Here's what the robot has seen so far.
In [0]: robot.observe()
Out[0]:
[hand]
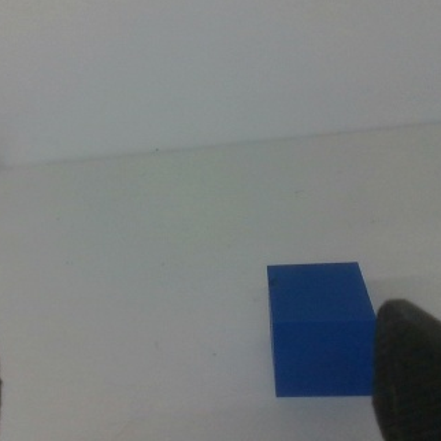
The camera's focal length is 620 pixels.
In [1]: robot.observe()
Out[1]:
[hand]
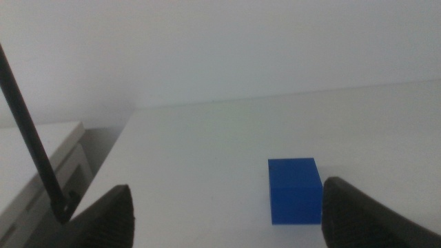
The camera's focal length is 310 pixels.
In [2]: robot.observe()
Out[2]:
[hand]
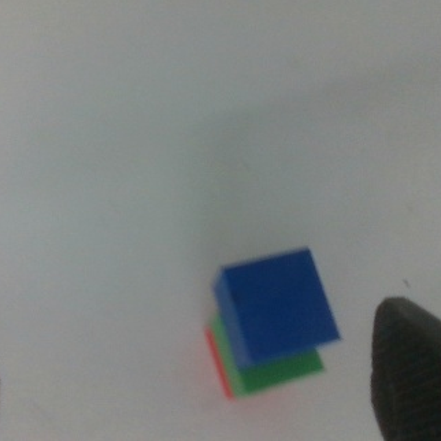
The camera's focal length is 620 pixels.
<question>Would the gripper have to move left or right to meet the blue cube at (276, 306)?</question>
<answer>right</answer>
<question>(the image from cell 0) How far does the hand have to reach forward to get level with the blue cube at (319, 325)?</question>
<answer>158 millimetres</answer>
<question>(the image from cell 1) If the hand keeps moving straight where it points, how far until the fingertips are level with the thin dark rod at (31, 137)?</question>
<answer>292 millimetres</answer>
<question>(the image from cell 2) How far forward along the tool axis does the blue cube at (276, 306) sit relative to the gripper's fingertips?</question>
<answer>183 millimetres</answer>
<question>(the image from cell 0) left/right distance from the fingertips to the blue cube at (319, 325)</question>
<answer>68 millimetres right</answer>
